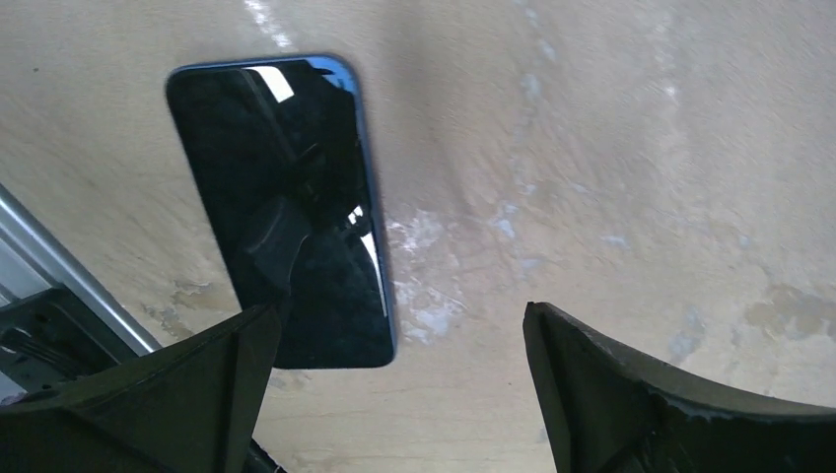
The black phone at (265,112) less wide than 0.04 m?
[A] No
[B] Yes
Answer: [A] No
